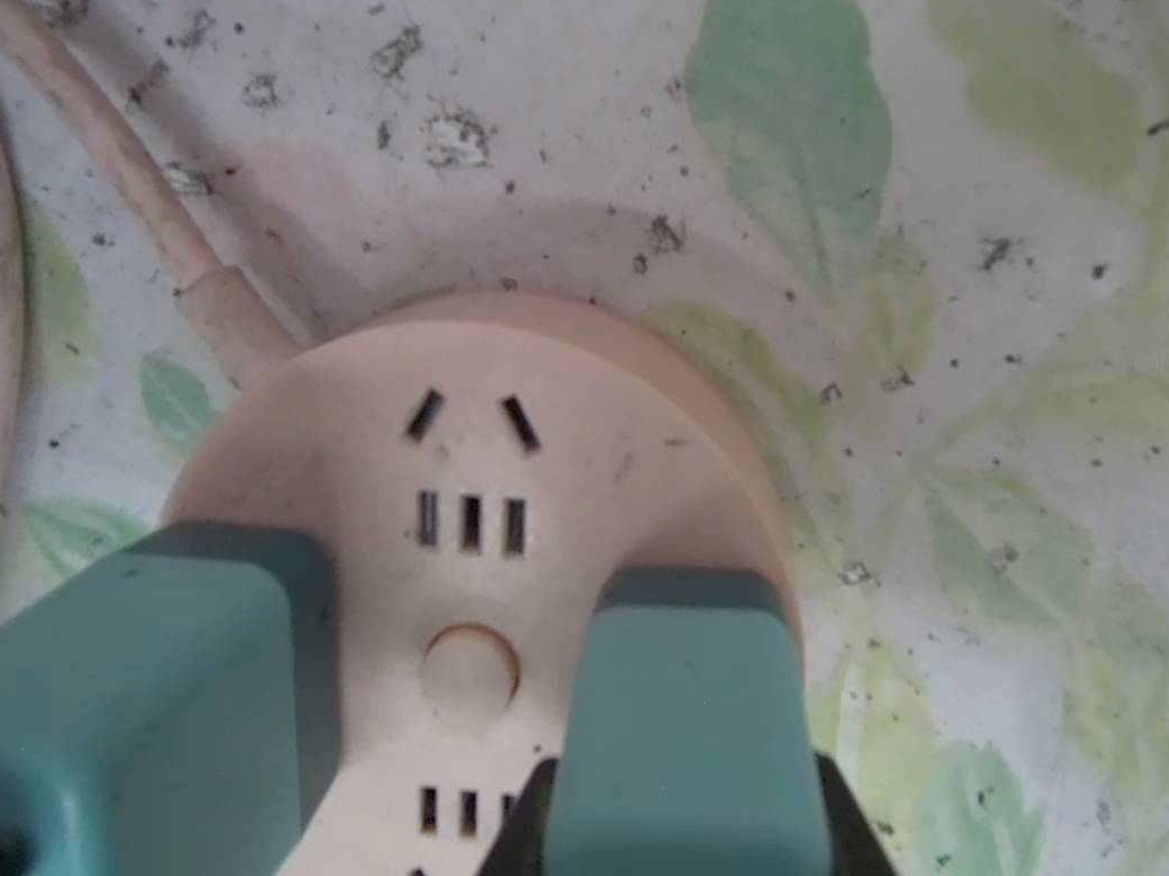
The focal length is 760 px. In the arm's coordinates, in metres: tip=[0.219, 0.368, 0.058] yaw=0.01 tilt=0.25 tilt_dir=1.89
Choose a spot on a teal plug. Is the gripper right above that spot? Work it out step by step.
Teal plug: pixel (688, 680)
Where the gripper would land: (695, 592)
Gap right in the picture ≈ 0.002 m
Gap up in the picture ≈ 0.020 m (as if seen from straight overhead; perspective puts the point's pixel below the landing spot)
Picture right, in the arm's axes = (cos(yaw), sin(yaw)) = (cos(0.01), sin(0.01)) = (1.000, 0.010)
Picture up, in the arm's axes = (-sin(yaw), cos(yaw)) = (-0.010, 1.000)
Move = gap right · picture right + gap up · picture up = 0.002 · (1.000, 0.010) + 0.020 · (-0.010, 1.000) = (0.002, 0.020) m
Target = tip + move = (0.219, 0.368) + (0.002, 0.020) = (0.221, 0.388) m
Distance to move = √(0.002² + 0.020²) = 0.02010 m
Lined up (within 0.02 m)? 0.02010 ≥ 0.02, so no
